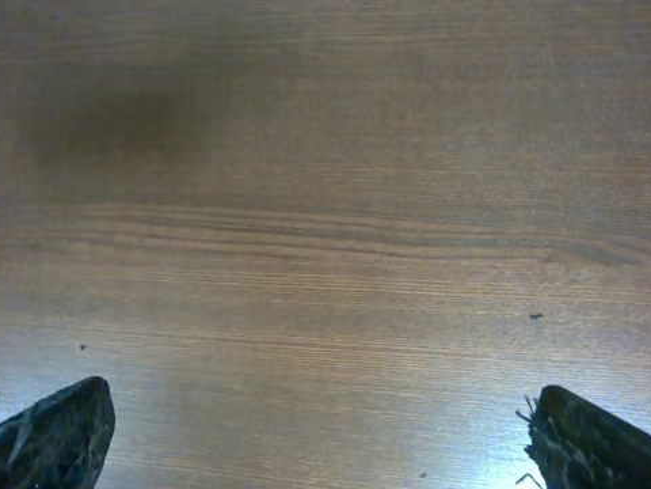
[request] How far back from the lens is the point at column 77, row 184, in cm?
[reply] 37.6 cm
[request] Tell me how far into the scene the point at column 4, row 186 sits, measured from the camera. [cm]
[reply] 38.3 cm
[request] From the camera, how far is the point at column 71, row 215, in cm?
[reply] 37.4 cm
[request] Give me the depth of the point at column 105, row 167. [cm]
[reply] 37.5 cm
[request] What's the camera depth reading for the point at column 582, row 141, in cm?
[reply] 33.5 cm
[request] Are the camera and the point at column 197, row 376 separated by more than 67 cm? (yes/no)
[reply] No
